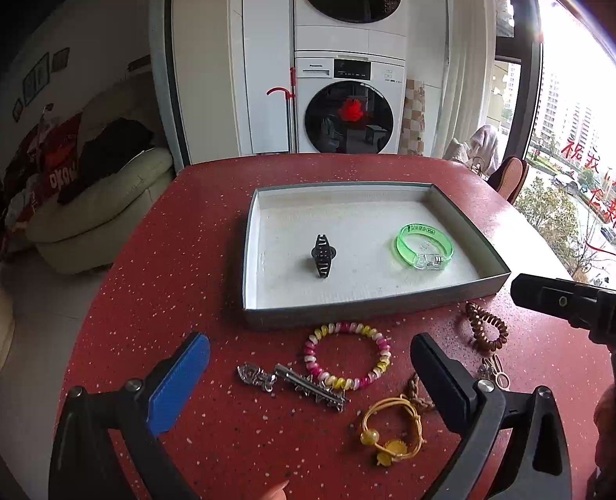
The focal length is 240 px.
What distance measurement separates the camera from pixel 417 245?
11.29 inches

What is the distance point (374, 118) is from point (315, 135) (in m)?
0.349

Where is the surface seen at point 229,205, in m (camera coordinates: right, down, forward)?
(-0.129, -0.075, 0.377)

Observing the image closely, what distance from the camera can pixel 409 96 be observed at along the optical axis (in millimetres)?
1113

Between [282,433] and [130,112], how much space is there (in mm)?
1654

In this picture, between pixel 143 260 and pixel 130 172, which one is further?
pixel 130 172

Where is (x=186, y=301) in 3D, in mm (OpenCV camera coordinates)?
(-130, 54, 232)

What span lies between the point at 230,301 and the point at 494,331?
284 millimetres

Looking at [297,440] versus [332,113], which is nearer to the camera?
[297,440]

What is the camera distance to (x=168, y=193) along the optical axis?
1.424ft

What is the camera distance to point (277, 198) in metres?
0.348

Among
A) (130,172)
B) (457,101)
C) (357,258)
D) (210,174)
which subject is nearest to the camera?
(357,258)

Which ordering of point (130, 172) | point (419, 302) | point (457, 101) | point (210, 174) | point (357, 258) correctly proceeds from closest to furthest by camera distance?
point (419, 302), point (357, 258), point (210, 174), point (130, 172), point (457, 101)

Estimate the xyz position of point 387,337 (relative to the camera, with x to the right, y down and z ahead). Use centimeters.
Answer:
(7.2, 7.9, 19.9)

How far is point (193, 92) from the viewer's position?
799 millimetres

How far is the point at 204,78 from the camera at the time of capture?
0.764 meters

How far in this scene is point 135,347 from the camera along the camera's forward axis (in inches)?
7.34

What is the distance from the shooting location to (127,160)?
873mm

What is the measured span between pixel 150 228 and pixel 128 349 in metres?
0.227

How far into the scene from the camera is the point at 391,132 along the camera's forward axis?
1.214 m

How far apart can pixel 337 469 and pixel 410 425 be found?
66 mm

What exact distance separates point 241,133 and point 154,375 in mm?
1219

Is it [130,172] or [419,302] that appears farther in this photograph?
[130,172]
